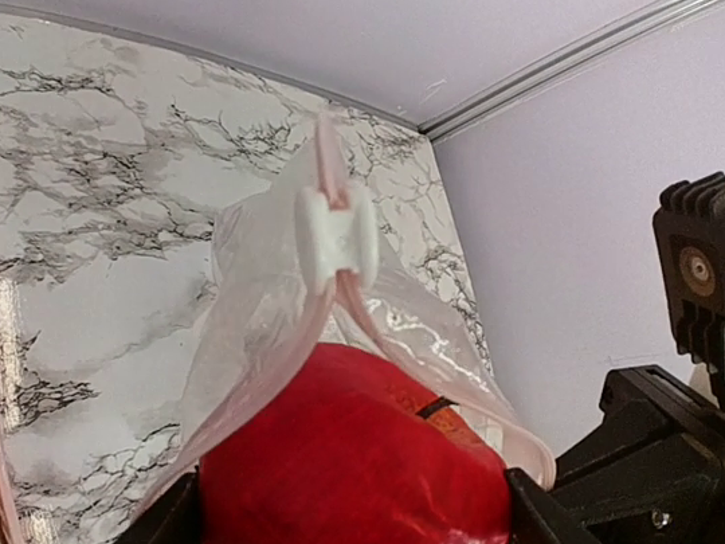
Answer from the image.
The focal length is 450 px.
The distance between the lens and point column 137, row 309 is 0.307 m.
Seen from the camera, point column 541, row 277 lies further off than point column 329, row 477 by about 0.583 m.
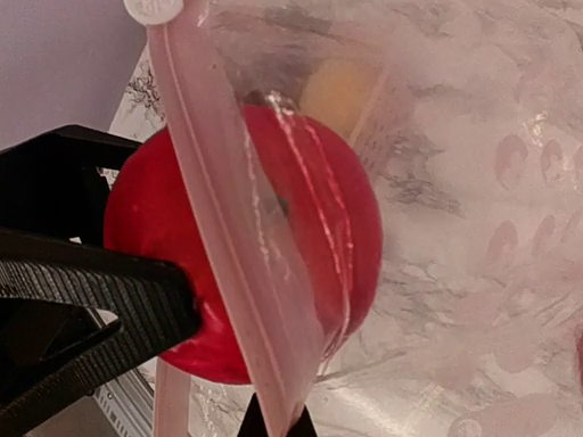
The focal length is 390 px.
The distance between the lens and point column 446, row 419 is 0.283 m.
Seen from the camera, point column 543, row 398 lies further off than point column 63, row 278 by about 0.178 m.
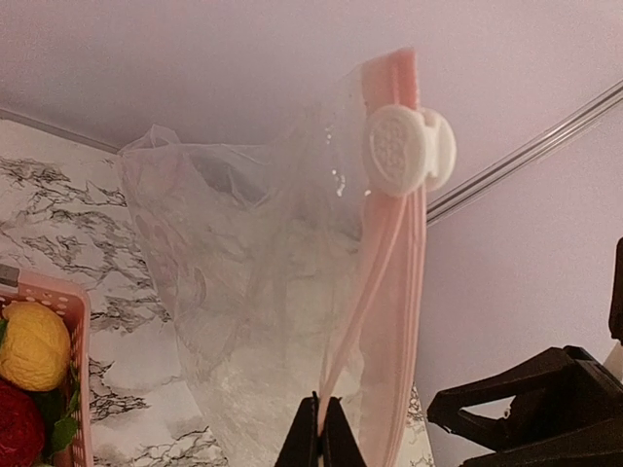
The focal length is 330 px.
The distance between the lens and point column 288, row 79 is 0.397 m.
Seen from the camera, point column 442, row 222 lies further off than point column 136, row 376 by about 0.458 m.
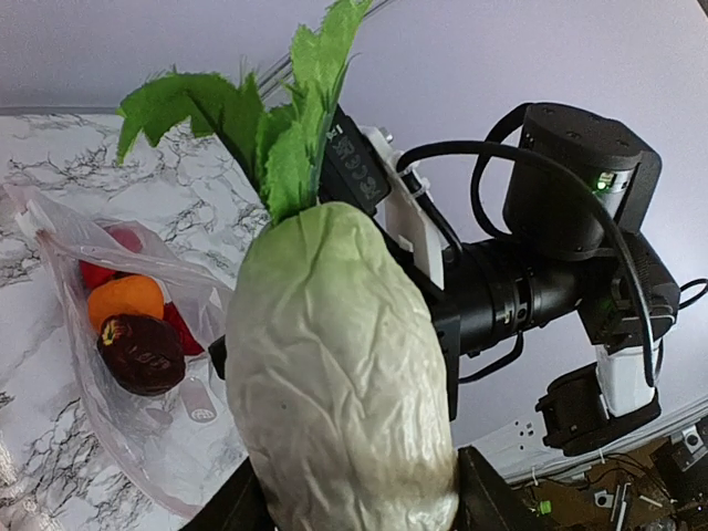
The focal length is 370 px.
The distance between the lens and point column 103, row 139 is 0.414 m.
Seen from the camera, point column 541, row 403 lies further off than point column 335, row 259 by about 0.333 m.
